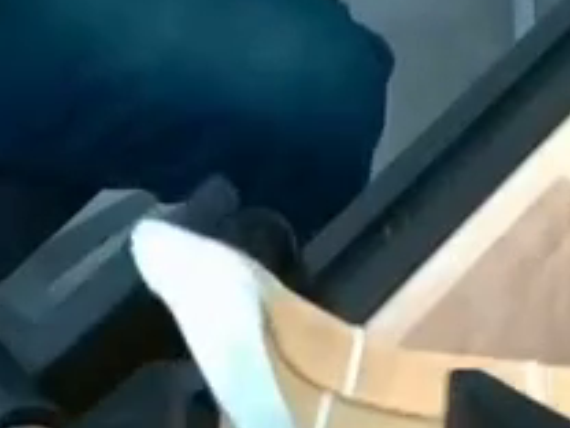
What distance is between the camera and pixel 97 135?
0.57 m

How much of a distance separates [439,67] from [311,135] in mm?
718

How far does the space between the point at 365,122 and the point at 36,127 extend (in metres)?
0.22

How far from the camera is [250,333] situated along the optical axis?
0.398 feet

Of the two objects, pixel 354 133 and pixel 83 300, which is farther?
pixel 354 133

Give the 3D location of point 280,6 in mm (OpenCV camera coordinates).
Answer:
(-4, -131, 569)

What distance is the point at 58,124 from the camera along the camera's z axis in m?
0.57

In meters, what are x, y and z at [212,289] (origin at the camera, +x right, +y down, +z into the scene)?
(-0.010, 0.010, 0.122)

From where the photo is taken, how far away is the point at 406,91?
4.020 feet

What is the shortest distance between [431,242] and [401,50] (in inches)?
44.84

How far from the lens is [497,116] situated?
0.17 m

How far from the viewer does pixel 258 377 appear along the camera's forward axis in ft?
0.39

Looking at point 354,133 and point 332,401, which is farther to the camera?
point 354,133

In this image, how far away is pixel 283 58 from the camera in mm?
555

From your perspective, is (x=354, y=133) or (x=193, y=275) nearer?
(x=193, y=275)

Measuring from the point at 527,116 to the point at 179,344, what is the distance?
84 millimetres

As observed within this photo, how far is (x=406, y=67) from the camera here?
1249 mm
